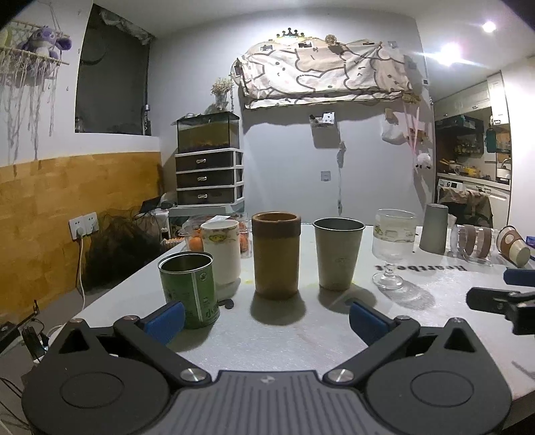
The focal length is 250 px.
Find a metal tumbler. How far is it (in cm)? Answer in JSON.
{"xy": [338, 253], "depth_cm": 35.8}
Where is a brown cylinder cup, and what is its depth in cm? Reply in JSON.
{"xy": [276, 254], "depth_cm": 35.0}
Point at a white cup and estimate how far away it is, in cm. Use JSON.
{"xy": [221, 251], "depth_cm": 39.4}
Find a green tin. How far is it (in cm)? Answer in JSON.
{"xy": [189, 289], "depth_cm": 28.6}
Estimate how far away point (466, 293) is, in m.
0.325
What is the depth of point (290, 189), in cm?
137.4
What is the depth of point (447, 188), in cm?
114.4
